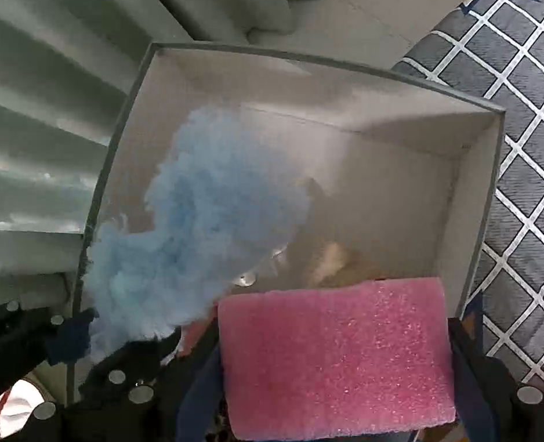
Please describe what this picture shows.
A black gripper is at the lower edge of the view near a thick pink block and a fluffy light blue item, above an open, pale box with dark edges, with grey folded fabric on the left and a dark patterned fabric with white crossing lines on the right.
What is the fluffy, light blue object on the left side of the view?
It appears to be a soft, feathery tuft, resembling the head of a duster.
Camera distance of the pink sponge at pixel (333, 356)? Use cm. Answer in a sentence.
The estimated depth of the pink sponge at pixel (333, 356) from the camera is 9.8 cm.
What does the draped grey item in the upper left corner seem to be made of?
Fabric
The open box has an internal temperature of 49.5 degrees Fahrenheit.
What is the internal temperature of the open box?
The internal temperature of the open box is 49.5 degrees Fahrenheit.
